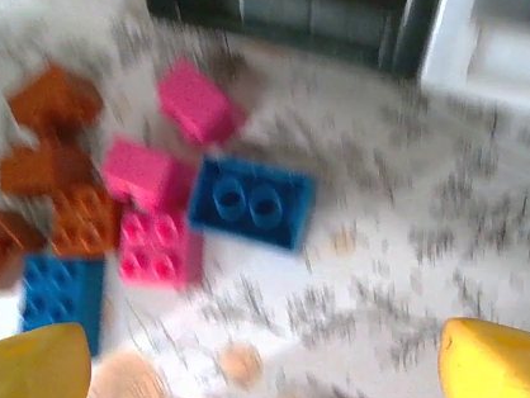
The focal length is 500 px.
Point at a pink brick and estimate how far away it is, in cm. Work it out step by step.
Location: (208, 117)
Edges: (163, 77), (228, 137)
Span in the image = sqrt((228 - 163)^2 + (137 - 77)^2) = 88 px
True span ≈ 3.9 cm
Depth = focal length * true span / span in the image = 500 * 3.9 / 88 = 22.2 cm
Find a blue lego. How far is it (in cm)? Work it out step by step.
Location: (261, 203)
Edges: (194, 188), (309, 215)
Span in the image = sqrt((309 - 194)^2 + (215 - 188)^2) = 118 px
True span ≈ 5.0 cm
Depth = focal length * true span / span in the image = 500 * 5.0 / 118 = 21.2 cm
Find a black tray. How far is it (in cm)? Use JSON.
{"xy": [363, 9], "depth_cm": 18.1}
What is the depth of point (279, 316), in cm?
21.4
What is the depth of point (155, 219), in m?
0.212
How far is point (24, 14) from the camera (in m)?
0.283
